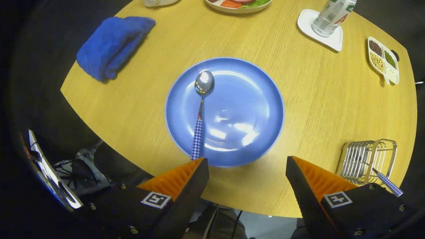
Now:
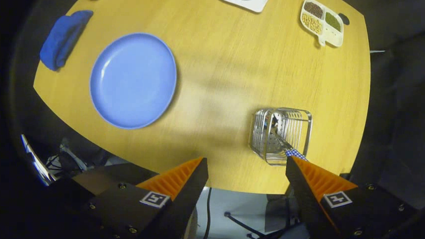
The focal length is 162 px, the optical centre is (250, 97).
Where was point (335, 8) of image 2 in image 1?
[388, 45]
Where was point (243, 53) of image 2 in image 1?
[332, 91]
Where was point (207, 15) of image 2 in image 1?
[296, 49]
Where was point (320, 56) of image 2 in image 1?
[385, 93]
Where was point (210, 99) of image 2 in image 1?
[308, 135]
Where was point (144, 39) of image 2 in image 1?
[239, 67]
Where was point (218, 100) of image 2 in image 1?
[314, 136]
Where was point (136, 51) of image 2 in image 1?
[228, 78]
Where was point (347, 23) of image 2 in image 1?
[398, 59]
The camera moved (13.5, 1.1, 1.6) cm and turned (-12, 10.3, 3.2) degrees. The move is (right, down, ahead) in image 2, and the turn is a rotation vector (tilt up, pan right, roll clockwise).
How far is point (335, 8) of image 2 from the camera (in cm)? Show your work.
Same point in image 1: (388, 45)
Lens distortion: too large to triangulate
Estimated depth ≈ 44.2 cm
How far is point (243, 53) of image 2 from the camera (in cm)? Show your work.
Same point in image 1: (332, 91)
Lens distortion: too large to triangulate
Estimated depth ≈ 33.2 cm
